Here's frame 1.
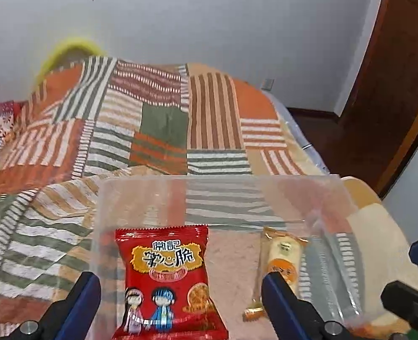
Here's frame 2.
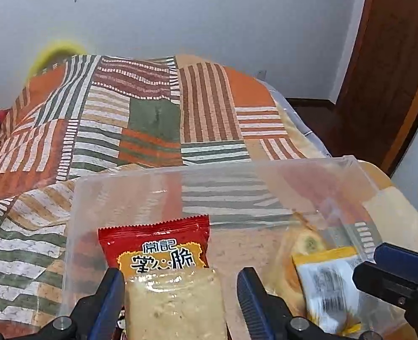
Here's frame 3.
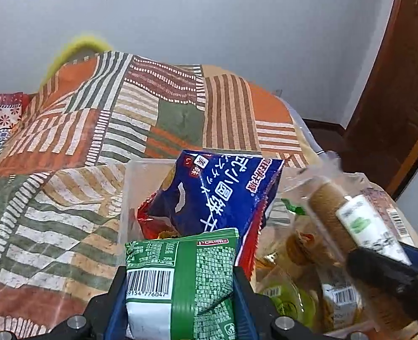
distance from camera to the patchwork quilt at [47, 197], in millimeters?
231 mm
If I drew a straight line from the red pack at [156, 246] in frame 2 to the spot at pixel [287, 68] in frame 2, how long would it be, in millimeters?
1920 mm
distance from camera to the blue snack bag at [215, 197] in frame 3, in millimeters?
150 mm
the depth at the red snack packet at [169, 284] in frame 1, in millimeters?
194 mm
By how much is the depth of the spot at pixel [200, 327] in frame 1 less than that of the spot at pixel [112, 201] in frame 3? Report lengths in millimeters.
88 mm
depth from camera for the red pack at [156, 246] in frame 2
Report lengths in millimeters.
186 mm
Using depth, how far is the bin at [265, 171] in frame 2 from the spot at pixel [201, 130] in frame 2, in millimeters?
328 mm
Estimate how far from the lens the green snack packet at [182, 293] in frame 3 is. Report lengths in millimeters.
92 mm
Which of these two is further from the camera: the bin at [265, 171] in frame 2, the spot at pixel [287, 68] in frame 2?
the spot at pixel [287, 68] in frame 2
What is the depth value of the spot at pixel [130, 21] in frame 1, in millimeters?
1185 mm
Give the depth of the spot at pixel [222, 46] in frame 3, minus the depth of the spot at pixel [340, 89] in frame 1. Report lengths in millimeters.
-611 mm
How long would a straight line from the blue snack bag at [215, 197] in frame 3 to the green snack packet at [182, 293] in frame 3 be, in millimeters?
68 mm
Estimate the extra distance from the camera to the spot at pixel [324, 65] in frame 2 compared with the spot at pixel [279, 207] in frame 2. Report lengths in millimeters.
1627 mm
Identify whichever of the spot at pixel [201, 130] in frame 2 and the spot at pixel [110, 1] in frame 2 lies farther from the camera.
the spot at pixel [110, 1] in frame 2
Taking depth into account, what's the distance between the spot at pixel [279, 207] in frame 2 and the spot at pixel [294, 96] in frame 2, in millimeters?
1976 mm
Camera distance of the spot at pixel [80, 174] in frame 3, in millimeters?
273 mm
